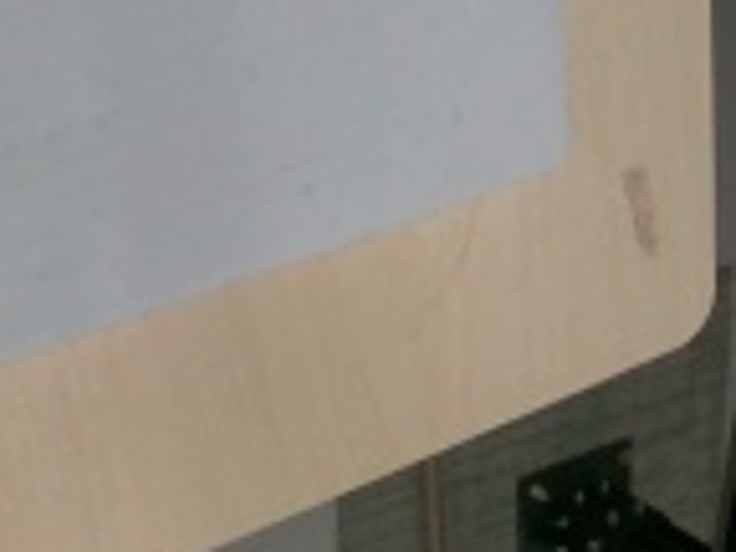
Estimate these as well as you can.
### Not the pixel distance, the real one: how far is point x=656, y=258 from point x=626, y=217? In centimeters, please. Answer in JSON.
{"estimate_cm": 3}

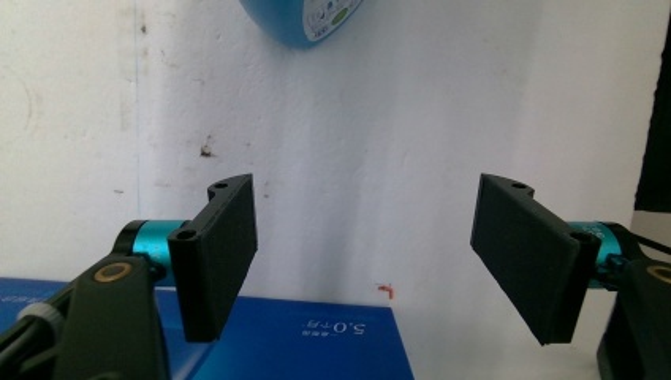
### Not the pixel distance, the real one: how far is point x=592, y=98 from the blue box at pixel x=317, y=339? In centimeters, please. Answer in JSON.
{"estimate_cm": 20}

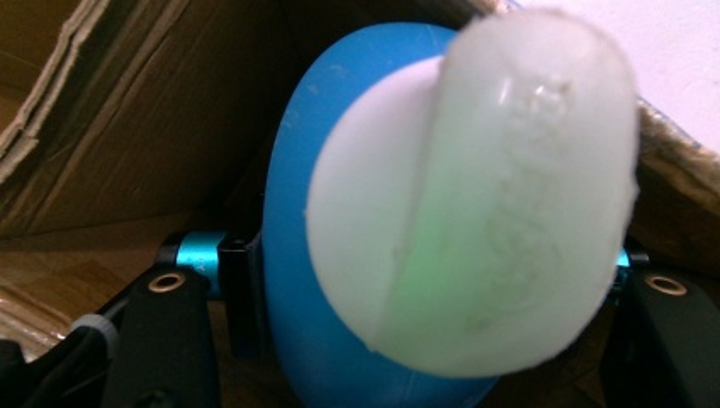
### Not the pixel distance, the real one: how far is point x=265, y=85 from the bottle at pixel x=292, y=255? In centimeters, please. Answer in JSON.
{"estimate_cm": 13}

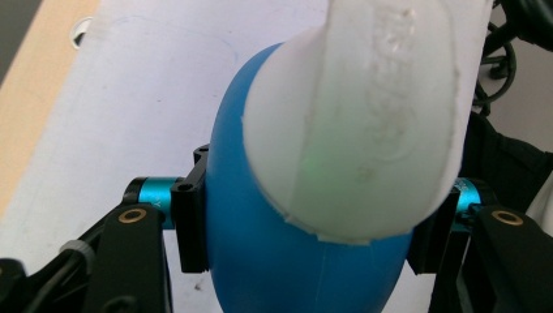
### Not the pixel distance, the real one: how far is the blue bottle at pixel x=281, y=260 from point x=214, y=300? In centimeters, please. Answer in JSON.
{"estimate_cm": 29}

